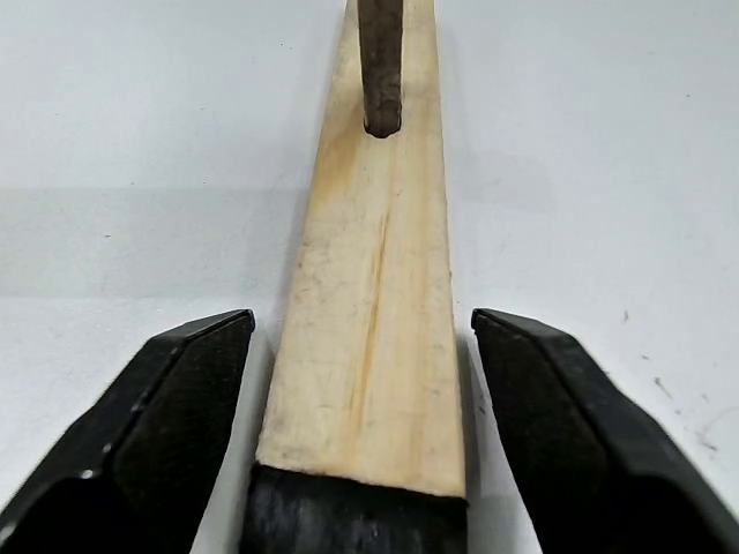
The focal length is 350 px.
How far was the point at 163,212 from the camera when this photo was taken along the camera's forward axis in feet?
0.407

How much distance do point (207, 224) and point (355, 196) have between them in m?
0.058

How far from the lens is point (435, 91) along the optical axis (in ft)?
0.370

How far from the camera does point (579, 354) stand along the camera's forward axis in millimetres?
64

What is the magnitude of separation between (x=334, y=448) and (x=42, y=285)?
0.110 meters

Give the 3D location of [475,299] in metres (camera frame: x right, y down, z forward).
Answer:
(0.034, 0.000, 0.111)

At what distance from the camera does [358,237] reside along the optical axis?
92 mm

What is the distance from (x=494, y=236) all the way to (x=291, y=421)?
0.297 ft

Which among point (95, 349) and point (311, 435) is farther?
point (95, 349)

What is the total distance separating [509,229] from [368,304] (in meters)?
0.068

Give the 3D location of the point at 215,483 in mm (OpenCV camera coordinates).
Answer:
(-38, 46, 88)

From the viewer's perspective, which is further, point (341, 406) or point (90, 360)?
point (90, 360)

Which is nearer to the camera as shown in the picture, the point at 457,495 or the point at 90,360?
the point at 457,495

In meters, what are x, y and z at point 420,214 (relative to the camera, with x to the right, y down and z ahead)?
(0.014, -0.023, 0.094)

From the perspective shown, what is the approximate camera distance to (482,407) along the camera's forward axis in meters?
0.097

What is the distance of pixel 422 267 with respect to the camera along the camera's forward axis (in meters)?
0.087

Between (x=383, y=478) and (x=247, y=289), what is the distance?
0.238 ft

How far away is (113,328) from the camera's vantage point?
0.106 m

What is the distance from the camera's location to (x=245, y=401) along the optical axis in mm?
99

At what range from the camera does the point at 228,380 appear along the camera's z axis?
90mm

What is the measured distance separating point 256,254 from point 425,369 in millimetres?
72

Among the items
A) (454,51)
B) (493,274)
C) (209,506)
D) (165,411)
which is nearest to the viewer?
(165,411)

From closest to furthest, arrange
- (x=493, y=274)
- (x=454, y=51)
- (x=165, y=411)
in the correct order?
(x=165, y=411) → (x=493, y=274) → (x=454, y=51)
